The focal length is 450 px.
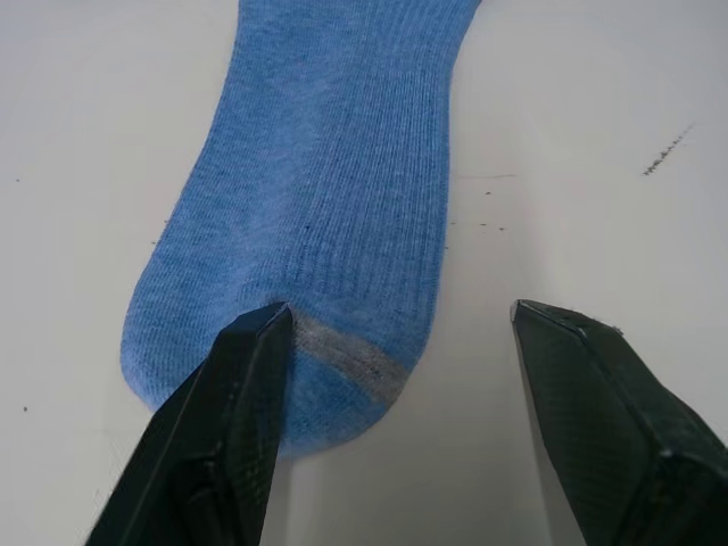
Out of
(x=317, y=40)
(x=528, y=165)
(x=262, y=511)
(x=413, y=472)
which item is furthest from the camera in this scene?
(x=317, y=40)

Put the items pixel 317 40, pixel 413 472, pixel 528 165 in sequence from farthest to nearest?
pixel 317 40, pixel 528 165, pixel 413 472

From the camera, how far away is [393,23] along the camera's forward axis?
14.4 cm

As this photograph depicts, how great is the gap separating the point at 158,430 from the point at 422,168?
0.280ft

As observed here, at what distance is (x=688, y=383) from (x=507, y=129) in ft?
0.253

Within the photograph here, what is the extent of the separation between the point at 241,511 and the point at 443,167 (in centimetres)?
9.0

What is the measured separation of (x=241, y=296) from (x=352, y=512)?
0.166 ft

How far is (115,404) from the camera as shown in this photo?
11.0 cm

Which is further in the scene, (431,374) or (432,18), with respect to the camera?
(432,18)

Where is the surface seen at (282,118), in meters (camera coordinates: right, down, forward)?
(-0.024, -0.047, 0.137)

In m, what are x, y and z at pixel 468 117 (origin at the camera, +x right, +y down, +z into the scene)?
(0.031, -0.044, 0.129)

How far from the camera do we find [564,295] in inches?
4.01

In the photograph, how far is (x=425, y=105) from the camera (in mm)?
127

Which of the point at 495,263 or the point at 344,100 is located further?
the point at 344,100

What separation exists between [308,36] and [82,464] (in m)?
0.141

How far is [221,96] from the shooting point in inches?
6.15

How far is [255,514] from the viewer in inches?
2.63

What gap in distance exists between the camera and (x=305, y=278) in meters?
0.097

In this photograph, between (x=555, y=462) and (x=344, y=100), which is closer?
(x=555, y=462)

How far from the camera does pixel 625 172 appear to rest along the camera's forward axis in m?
0.115

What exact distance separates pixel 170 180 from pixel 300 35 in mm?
66

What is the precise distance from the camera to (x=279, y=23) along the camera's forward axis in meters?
0.154

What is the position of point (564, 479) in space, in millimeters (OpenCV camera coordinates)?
(36, 36, 76)
